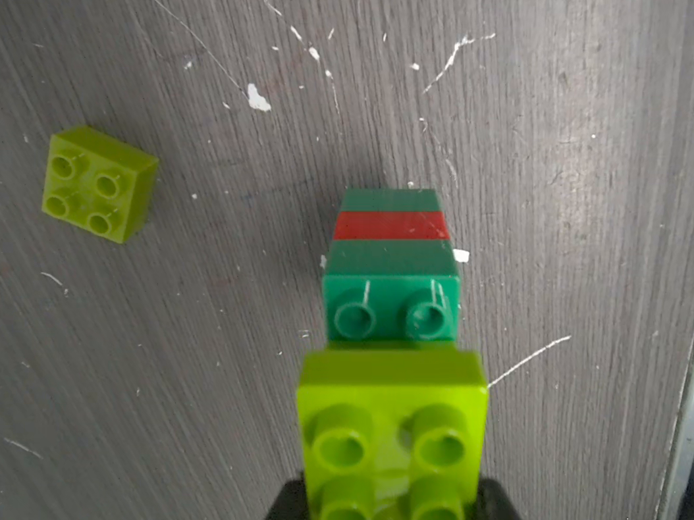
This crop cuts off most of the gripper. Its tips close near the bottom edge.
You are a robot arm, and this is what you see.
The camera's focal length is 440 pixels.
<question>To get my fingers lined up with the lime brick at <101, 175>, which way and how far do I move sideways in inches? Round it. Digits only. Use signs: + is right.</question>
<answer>-4</answer>
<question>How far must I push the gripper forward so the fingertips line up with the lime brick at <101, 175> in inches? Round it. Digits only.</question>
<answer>4</answer>
